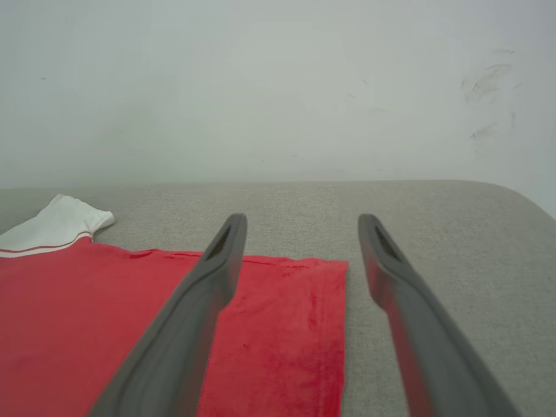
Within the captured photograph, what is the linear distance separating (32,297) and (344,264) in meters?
0.298

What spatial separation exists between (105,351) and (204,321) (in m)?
0.207

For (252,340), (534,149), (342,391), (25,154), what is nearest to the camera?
(342,391)

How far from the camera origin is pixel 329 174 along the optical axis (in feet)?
1.969

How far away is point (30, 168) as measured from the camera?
2.303ft

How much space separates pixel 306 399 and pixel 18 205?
1.728ft

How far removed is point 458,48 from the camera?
0.442m

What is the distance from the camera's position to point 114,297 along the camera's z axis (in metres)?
0.266

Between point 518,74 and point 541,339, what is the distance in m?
0.467

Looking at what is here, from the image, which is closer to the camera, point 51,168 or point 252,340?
point 252,340

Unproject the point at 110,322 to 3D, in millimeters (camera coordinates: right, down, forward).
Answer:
(-140, 96, 244)

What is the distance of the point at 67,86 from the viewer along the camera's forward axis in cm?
57.6

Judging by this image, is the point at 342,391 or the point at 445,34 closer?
the point at 342,391

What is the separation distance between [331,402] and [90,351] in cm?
18.5

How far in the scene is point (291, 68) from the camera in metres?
0.502

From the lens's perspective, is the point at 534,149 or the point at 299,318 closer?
the point at 299,318

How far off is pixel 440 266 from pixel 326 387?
164mm

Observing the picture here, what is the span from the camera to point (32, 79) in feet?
1.902

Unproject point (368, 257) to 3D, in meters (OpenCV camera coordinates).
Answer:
(0.029, 0.015, 0.088)

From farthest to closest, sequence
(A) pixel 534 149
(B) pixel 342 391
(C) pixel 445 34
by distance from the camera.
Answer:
(A) pixel 534 149 → (C) pixel 445 34 → (B) pixel 342 391

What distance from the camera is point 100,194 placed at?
1.527ft

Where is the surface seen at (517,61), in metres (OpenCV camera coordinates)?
(0.407, -0.251, 0.437)

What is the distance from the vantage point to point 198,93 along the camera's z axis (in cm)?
54.7
